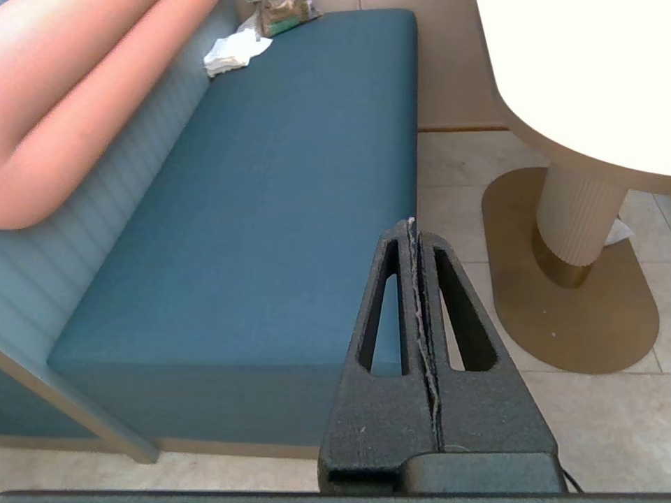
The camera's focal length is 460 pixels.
(1) depth from camera for the surface at (589, 223)
Solution: 96.9 cm
(2) What is the distance between the camera and the surface at (570, 290)?
Solution: 111.4 cm
(3) How far is the surface at (187, 107) from where the picture was taken?
Solution: 100.7 cm
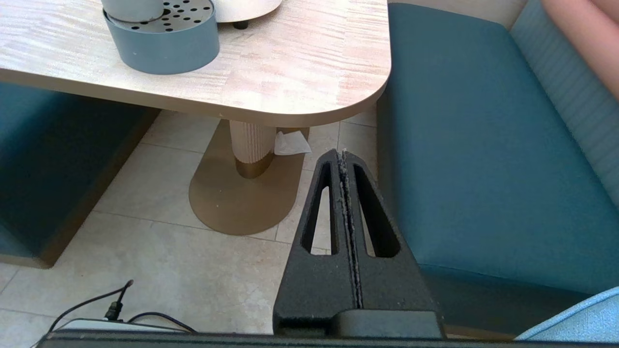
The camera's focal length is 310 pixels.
(4) depth from camera for the surface at (108, 158)
Solution: 103.9 cm
(5) What is the distance between the camera and the surface at (385, 161)?
Solution: 89.6 cm
(6) How far is the surface at (235, 210) from where the picture was taken?
Solution: 106.3 cm
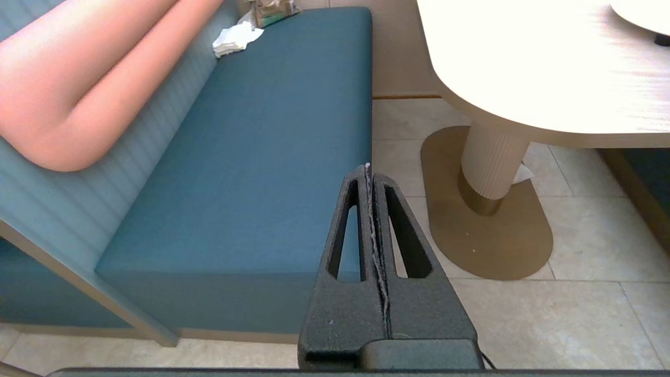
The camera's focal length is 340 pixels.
(7) depth from camera for the surface at (252, 295)
Solution: 61.2 cm
(8) What is the distance between the camera and the surface at (26, 44)?
Solution: 45.4 cm
(9) How far is the surface at (543, 165) from where the picture was taken?
Solution: 129.4 cm
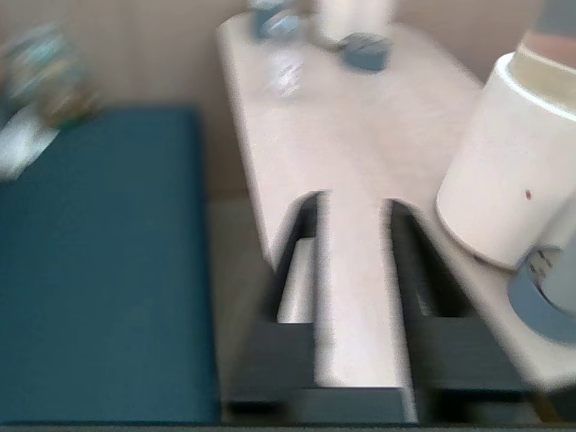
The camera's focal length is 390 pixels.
(10) depth from camera for the surface at (148, 209)
Solution: 93.9 cm
(11) What is the distance between the camera and the surface at (108, 128)?
Solution: 117.8 cm
(12) How far is the surface at (474, 153) from where the picture was taken?
Solution: 48.9 cm
